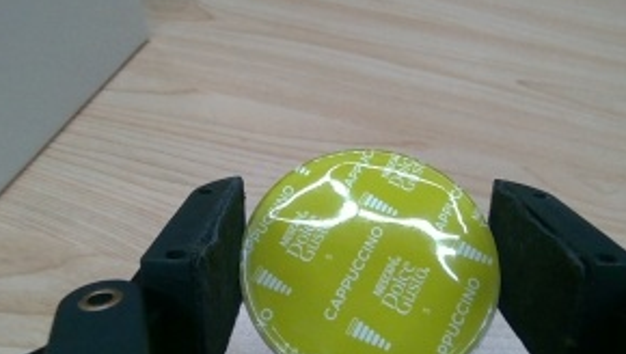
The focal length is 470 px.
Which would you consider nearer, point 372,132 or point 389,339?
point 389,339

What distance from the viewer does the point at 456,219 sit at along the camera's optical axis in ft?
0.31

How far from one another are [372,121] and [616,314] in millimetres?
162

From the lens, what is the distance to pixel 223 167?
7.97 inches

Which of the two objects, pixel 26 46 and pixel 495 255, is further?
pixel 26 46

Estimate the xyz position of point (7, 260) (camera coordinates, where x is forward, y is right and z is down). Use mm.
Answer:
(171, -110, 30)

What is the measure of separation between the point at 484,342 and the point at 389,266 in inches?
3.43

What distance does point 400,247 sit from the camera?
92 millimetres

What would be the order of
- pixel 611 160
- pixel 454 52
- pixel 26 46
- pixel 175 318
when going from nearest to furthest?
pixel 175 318, pixel 26 46, pixel 611 160, pixel 454 52

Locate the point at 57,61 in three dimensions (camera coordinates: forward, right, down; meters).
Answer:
(0.201, -0.107, -0.048)

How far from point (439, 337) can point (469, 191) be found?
12.2 centimetres

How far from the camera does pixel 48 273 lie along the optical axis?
0.552 feet

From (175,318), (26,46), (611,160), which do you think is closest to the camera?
(175,318)

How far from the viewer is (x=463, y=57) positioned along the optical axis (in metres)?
0.26

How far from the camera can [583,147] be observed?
21.7cm

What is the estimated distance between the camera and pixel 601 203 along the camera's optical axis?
19.6 cm

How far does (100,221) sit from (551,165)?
0.19 m

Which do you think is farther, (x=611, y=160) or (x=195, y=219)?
(x=611, y=160)

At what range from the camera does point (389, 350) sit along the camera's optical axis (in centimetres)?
8.6

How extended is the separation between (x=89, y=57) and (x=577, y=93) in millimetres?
241

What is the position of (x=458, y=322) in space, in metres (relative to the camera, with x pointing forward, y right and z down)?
(0.088, 0.028, 0.028)

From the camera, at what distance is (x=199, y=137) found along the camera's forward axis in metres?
0.21

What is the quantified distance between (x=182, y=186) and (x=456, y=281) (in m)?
0.13
